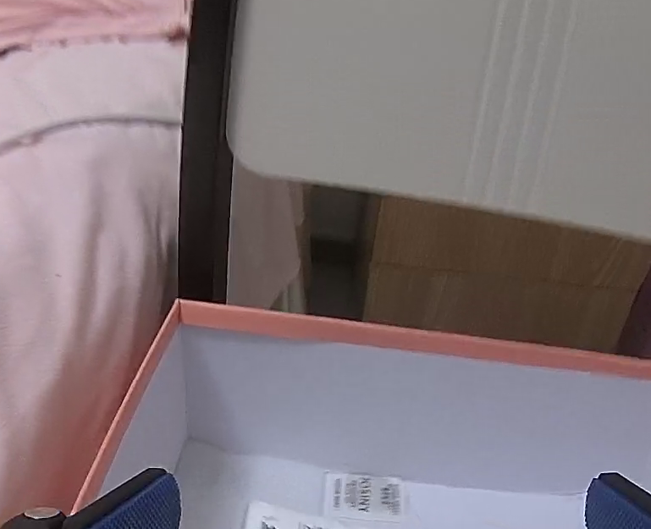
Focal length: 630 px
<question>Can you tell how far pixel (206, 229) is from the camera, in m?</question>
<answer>0.354m</answer>
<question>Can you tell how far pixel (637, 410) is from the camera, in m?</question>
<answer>0.336m</answer>
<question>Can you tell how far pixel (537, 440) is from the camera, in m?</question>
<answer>0.358m</answer>
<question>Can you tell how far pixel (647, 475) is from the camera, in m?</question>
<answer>0.345m</answer>
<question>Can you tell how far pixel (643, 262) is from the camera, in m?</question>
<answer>0.832m</answer>
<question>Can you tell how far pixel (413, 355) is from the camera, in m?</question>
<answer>0.343m</answer>
